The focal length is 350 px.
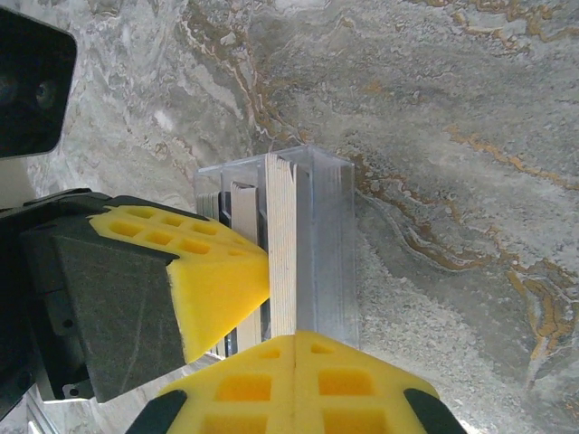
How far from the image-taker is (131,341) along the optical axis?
10.9 centimetres

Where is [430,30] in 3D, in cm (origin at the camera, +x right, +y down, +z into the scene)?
(6.2, -8.4, 15.7)

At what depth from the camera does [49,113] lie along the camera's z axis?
123mm

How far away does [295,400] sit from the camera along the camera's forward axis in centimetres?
6.1

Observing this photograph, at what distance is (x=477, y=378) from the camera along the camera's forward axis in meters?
0.15

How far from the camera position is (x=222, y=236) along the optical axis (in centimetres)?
13.5

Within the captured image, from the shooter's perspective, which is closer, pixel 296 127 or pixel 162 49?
pixel 296 127

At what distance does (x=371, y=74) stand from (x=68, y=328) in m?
0.17

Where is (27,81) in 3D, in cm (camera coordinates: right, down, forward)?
(-8.3, -4.3, 11.0)

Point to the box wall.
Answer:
(330, 244)

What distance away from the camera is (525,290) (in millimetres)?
139

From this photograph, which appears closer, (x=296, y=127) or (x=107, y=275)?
(x=107, y=275)

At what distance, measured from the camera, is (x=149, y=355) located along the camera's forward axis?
4.33 inches

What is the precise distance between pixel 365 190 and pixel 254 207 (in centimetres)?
6.6

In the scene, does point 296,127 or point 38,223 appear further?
point 296,127

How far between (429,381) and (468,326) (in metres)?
0.03

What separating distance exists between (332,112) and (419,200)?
0.07 m

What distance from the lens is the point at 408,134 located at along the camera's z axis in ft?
0.55
